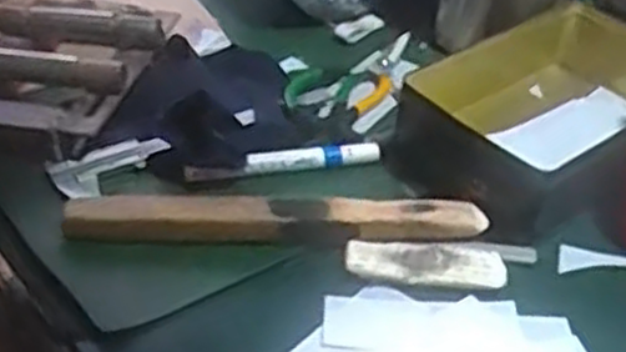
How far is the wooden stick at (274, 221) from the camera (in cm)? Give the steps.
Edges: (60, 219), (487, 219)
True span ≈ 28.3 cm
Span in pixels = 487 − 60 = 427 px
Focal length ≈ 930 px
Distance from the camera = focal length × true span / span in pixels = 930 × 28.3 / 427 = 61.6 cm
